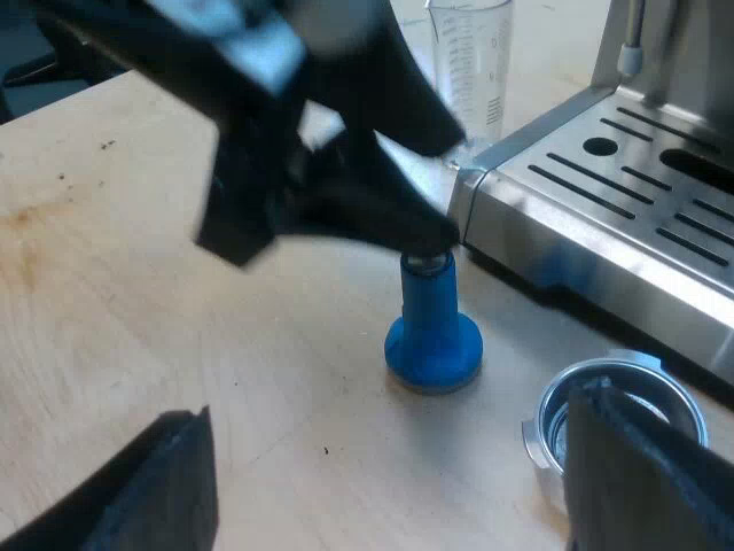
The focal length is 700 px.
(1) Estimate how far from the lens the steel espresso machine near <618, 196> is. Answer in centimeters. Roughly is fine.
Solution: 36 cm
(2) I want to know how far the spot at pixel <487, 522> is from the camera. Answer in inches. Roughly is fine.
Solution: 12 in
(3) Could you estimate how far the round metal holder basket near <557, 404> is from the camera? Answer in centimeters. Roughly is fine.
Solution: 26 cm
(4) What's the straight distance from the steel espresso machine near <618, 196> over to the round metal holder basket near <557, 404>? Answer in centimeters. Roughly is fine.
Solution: 14 cm
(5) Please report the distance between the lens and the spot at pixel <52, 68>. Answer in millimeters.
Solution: 1110 mm
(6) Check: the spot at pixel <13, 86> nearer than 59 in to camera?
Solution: yes
